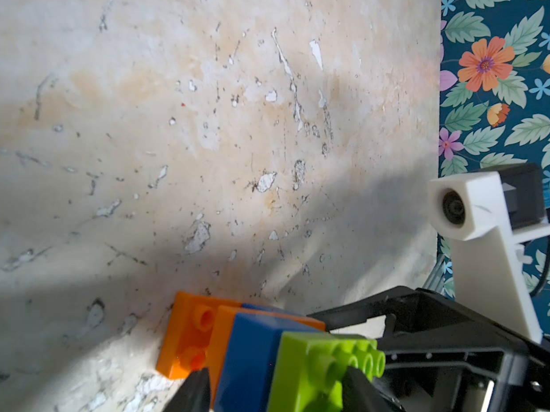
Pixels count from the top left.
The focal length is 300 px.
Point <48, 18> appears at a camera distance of 9.2 cm.
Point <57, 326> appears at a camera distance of 9.5 cm.
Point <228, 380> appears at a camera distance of 9.2 cm.
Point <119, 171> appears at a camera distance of 10.9 cm.
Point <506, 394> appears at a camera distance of 12.0 cm.
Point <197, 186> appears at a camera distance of 13.5 cm.
